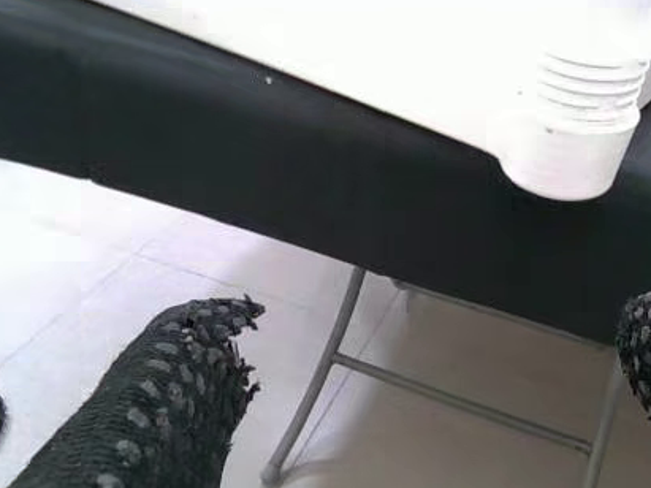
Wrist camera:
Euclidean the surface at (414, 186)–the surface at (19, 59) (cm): 26.4
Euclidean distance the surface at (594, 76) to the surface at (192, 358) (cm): 21.8
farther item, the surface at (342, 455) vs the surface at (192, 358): surface at (342, 455)
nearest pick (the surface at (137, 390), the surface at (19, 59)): surface at (137, 390)
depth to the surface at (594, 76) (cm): 24.3
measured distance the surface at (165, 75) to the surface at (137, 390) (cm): 33.4
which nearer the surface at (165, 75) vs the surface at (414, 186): surface at (414, 186)
